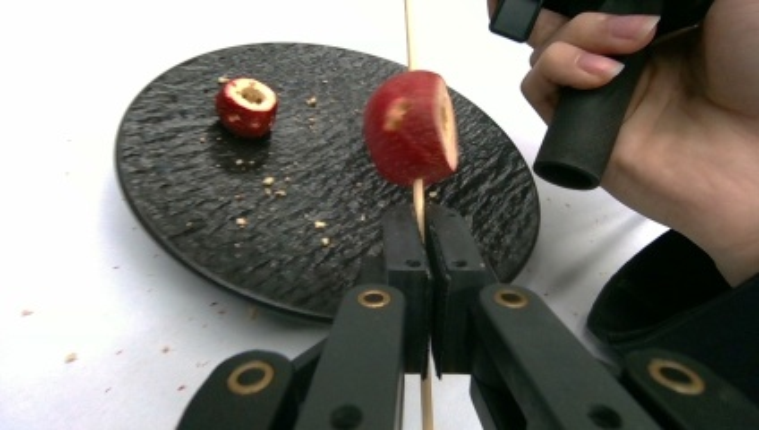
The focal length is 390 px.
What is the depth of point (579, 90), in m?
0.141
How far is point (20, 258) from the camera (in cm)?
14.2
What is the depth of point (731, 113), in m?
0.130
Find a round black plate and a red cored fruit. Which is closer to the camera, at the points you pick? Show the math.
Round black plate: at (238, 230), depth ≈ 15.6 cm
Red cored fruit: at (246, 99), depth ≈ 20.2 cm
Comparison: 15.6 < 20.2
Closer: round black plate
